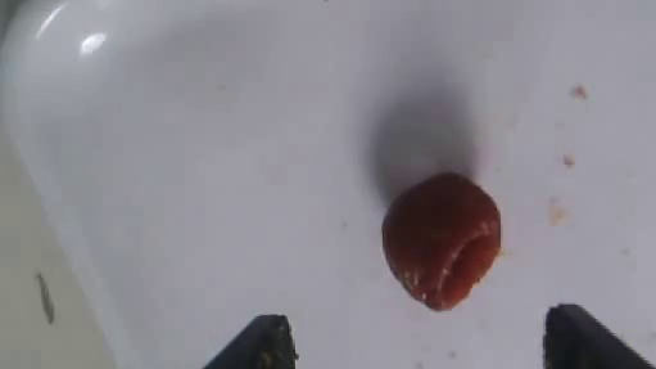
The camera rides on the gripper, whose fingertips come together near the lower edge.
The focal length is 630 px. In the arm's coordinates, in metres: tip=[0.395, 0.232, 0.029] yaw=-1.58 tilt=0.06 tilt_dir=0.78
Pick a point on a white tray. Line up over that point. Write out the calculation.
White tray: pixel (224, 86)
Spot straight below the gripper: (418, 300)
Error right in the picture: about -0.048 m
Error up in the picture: about 0.042 m
Picture right, in the arm's axes = (cos(yaw), sin(yaw)) = (cos(-1.58), sin(-1.58)) = (-0.009, -1.000)
Picture up, in the arm's axes = (-sin(yaw), cos(yaw)) = (1.000, -0.009)
Move = error right * picture right + error up * picture up = -0.048 * (-0.009, -1.000) + 0.042 * (1.000, -0.009) = (0.042, 0.048) m
New position = tip + move = (0.395, 0.232) + (0.042, 0.048) = (0.437, 0.280) m
Length of the move = sqrt(0.042^2 + 0.048^2) = 0.064 m
Lined up before the move (within 0.02 m)? 0.064 >= 0.02, so no
